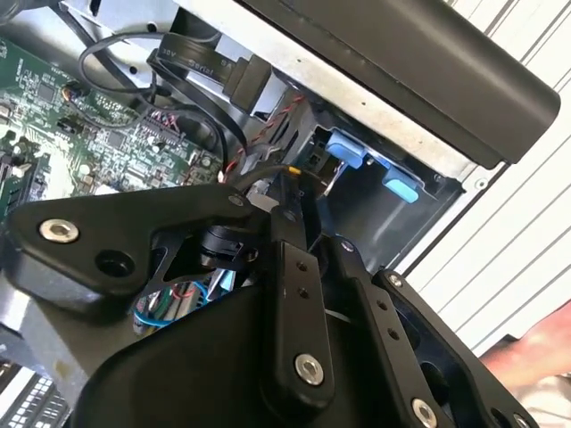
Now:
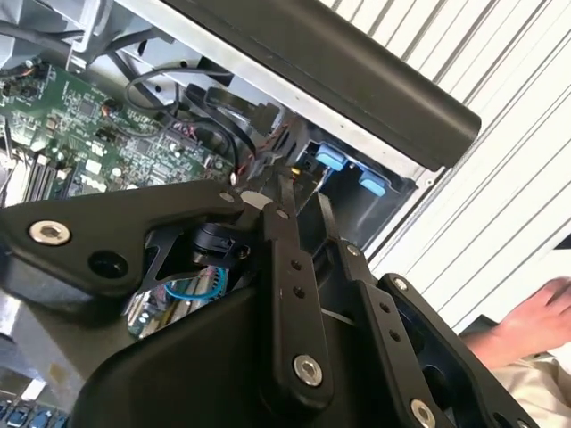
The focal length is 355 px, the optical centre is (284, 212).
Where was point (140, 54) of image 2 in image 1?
[94, 14]
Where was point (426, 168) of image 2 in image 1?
[478, 165]
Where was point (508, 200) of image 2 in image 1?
[545, 204]
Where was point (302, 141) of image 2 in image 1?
[305, 128]
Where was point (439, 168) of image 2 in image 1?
[496, 165]
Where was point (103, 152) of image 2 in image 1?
[69, 145]
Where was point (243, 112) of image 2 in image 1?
[213, 72]
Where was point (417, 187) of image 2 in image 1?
[463, 191]
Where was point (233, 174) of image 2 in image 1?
[220, 172]
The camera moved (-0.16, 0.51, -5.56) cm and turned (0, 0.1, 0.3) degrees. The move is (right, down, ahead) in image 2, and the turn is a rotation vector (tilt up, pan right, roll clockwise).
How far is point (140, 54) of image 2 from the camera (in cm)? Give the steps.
Same point in image 1: (94, 14)
Lens distortion: small
Corrected for the turn = (94, 14) rotated by (0, -0.1, -0.3) degrees = (92, 15)
Parallax in x = 92 - 140 = -48 px
Pixels from centre = 92 - 284 = -192 px
Depth = (focal length × move right - pixels from centre × move ahead) / parallax = (355 × (-0.16) - (-192) × (-5.56)) / (-48) = (-56.8 - 1067.52) / (-48) = -1124.32 / (-48) = 23.4 cm
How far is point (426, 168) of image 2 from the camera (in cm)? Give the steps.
Same point in image 1: (478, 165)
Lens distortion: small
Corrected for the turn = (478, 165) rotated by (0, -0.1, -0.3) degrees = (477, 164)
Parallax in x = 477 - 426 = 51 px
Pixels from centre = 477 - 284 = 193 px
Depth = (focal length × move right - pixels from centre × move ahead) / parallax = (355 × (-0.16) - 193 × (-5.56)) / 51 = (-56.8 - (-1073.08)) / 51 = 1016.28 / 51 = 19.9 cm
